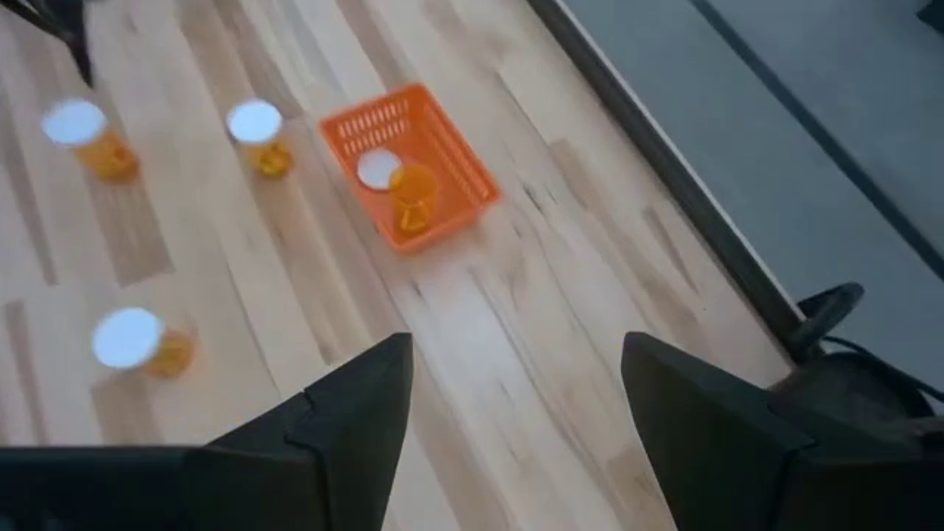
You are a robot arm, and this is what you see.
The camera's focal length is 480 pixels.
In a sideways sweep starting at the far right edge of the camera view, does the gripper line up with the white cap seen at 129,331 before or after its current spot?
after
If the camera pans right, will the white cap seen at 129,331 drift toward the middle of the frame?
no
